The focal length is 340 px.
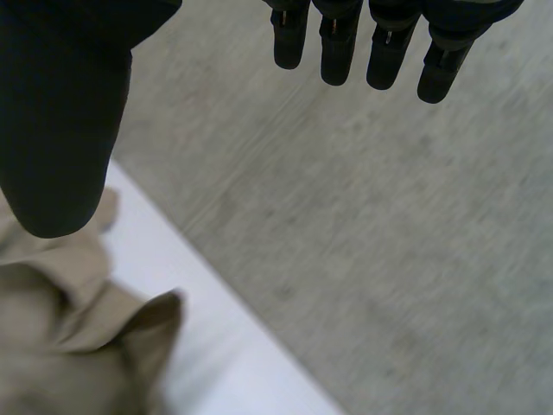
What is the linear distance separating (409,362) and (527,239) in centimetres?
25.1

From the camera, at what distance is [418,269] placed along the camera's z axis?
20.54 inches

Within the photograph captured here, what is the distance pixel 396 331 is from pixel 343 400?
146mm

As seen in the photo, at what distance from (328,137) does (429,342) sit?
0.357 metres

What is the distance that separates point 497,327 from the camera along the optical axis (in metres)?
0.491

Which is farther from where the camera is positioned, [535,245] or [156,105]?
[156,105]

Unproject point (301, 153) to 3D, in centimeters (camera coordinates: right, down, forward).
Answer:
(4.7, -8.6, 57.6)

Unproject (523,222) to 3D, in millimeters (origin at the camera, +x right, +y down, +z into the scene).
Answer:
(358, 26, 483)

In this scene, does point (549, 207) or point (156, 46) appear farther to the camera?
point (156, 46)

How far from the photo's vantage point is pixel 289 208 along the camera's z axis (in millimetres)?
580

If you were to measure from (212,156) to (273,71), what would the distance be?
0.186 meters

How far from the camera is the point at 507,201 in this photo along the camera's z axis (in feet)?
1.602

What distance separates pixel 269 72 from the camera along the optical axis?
0.594 meters

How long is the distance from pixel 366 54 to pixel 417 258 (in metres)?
0.335

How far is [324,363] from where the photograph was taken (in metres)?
0.562

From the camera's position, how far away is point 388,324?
534 mm

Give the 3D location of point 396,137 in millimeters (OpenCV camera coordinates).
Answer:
(192, -105, 533)

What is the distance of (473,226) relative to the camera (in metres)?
0.500

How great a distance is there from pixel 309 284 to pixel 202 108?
0.370 m

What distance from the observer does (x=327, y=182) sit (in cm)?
56.3
